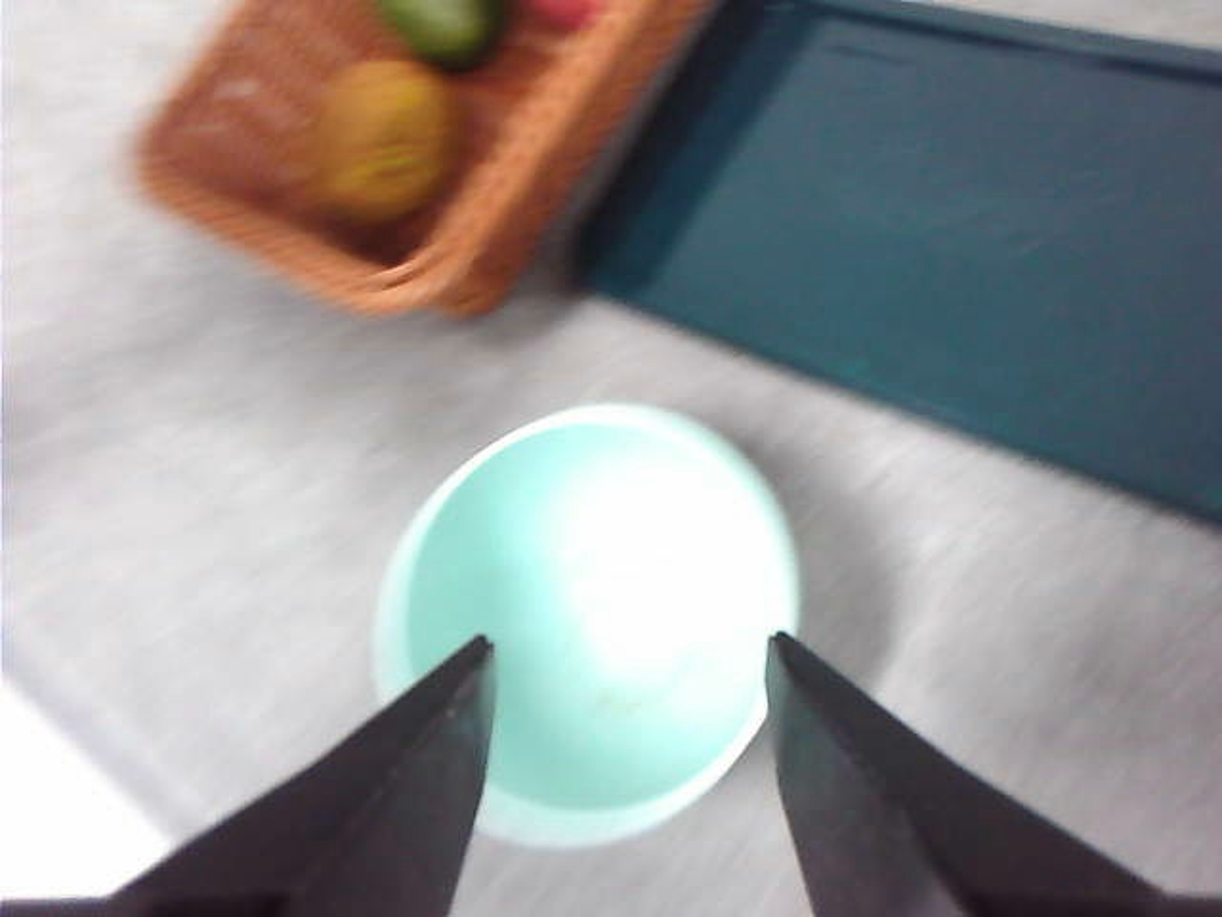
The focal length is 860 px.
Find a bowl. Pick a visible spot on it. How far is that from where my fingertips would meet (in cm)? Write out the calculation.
Where the fingertips would meet: at (633, 662), depth ≈ 12.3 cm
Bowl: at (590, 612), depth ≈ 29.5 cm
Forward = object depth − fingertip depth = 29.5 − 12.3 = 17.2 cm
Right of the fingertips ≈ -1.3 cm
Down from the fingertips ≈ 2.4 cm
Straight-line distance = √(forward² + right² + down²) = √(17.2² + (-1.3)² + 2.4²) = 17.4 cm
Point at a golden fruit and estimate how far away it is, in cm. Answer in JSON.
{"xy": [386, 134], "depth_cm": 35.3}
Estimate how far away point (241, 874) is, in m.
0.069
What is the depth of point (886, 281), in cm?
30.3
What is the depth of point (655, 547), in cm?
29.6
